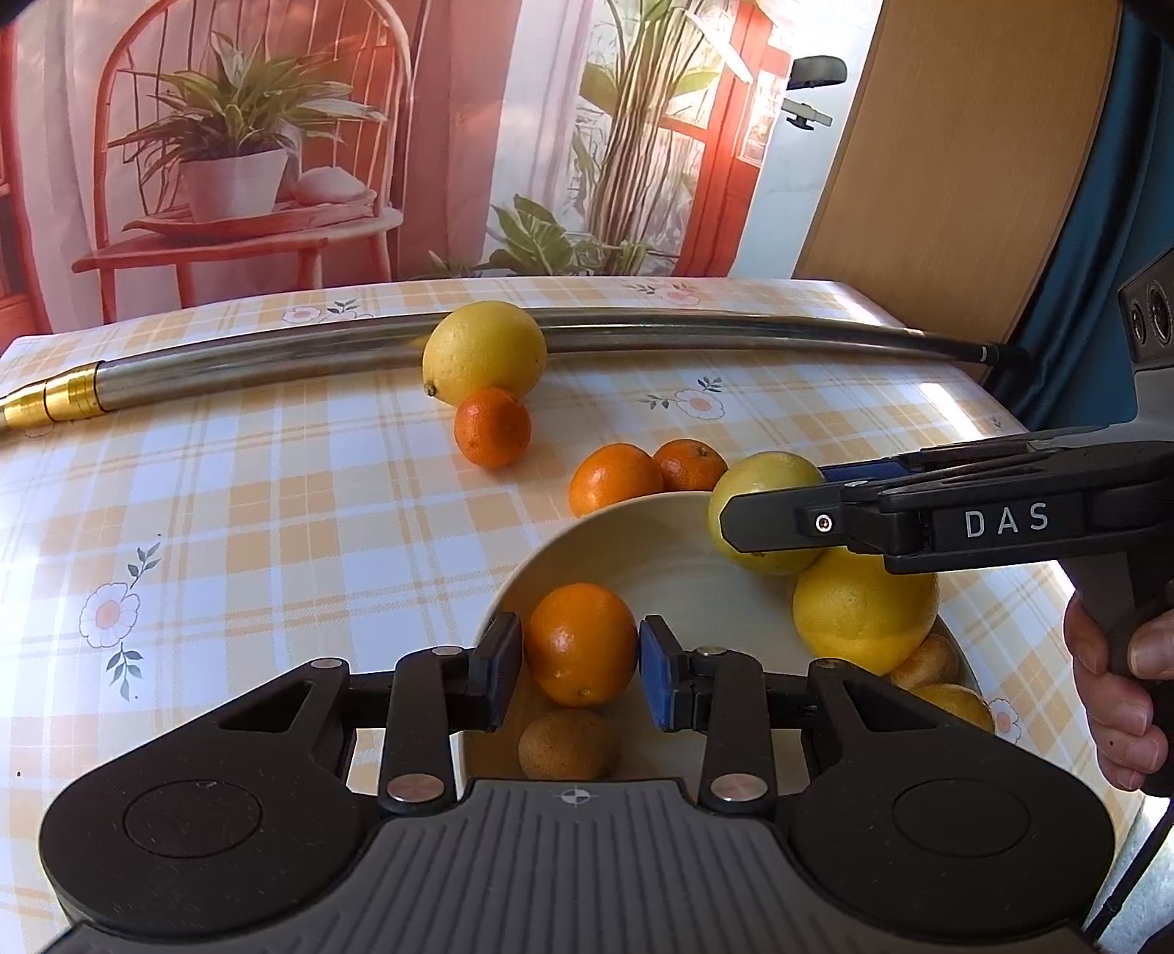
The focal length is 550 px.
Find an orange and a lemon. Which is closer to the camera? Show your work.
Orange: pixel (580, 634), depth ≈ 13.9 cm
Lemon: pixel (491, 343), depth ≈ 24.3 cm
Compare the depths: 13.9 < 24.3
Closer: orange
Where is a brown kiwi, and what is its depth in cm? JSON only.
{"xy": [564, 743], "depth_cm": 14.0}
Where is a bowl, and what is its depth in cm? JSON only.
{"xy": [646, 548], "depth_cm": 21.0}
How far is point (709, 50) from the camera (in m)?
0.523
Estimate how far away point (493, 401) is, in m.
0.233
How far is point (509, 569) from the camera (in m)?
0.211
